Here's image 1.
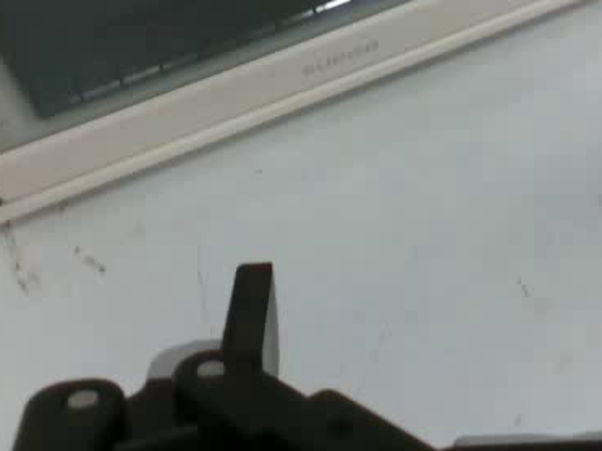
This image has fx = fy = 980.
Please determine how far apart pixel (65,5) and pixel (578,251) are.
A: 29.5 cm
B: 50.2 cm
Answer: A: 29.5 cm
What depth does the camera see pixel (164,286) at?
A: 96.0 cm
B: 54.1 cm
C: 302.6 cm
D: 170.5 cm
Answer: B: 54.1 cm
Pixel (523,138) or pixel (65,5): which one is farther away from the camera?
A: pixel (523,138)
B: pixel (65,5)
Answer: A: pixel (523,138)
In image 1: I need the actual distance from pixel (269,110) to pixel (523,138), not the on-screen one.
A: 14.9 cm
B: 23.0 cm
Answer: A: 14.9 cm
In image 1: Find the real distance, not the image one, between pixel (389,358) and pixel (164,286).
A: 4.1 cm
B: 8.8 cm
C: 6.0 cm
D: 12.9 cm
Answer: D: 12.9 cm
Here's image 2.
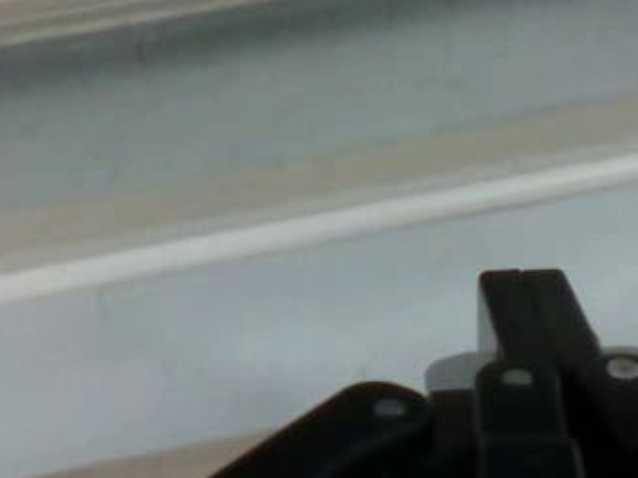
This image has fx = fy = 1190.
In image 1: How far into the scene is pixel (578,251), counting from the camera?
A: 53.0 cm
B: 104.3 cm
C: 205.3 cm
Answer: A: 53.0 cm
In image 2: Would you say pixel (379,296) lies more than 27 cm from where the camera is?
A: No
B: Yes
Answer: B: Yes
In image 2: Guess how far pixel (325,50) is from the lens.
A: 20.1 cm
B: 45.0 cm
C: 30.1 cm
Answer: B: 45.0 cm
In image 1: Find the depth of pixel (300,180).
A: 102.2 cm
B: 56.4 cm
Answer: B: 56.4 cm
